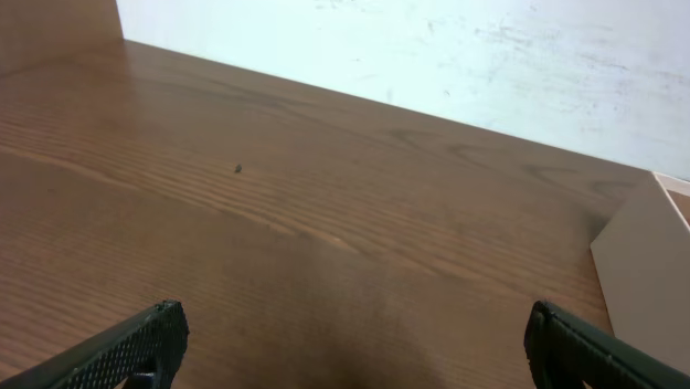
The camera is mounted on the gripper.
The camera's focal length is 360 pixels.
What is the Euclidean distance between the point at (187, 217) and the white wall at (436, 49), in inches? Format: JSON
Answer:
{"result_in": 16.6}
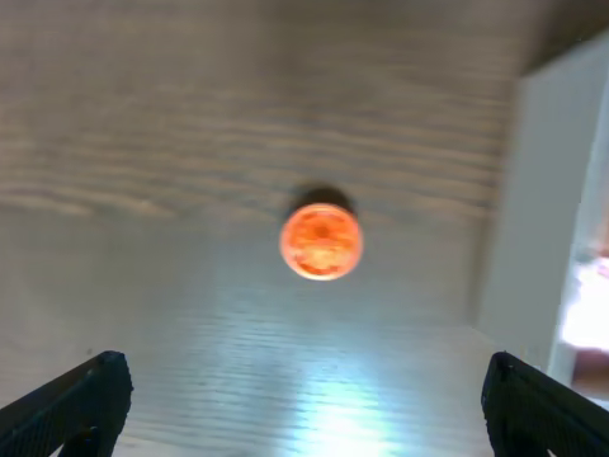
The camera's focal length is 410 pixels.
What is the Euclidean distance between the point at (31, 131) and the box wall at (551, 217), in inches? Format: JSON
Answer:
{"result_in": 13.8}
